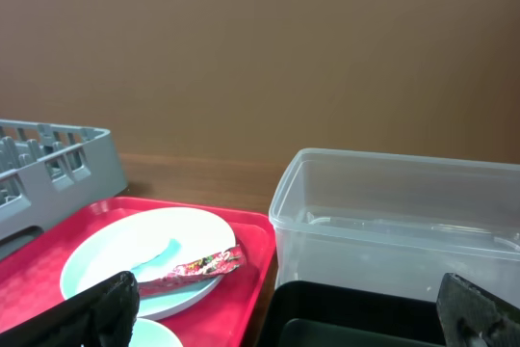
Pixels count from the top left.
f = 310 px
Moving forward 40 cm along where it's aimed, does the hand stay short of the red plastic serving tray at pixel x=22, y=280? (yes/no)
no
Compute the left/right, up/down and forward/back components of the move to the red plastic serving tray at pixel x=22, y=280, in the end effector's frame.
297 mm left; 181 mm down; 190 mm forward
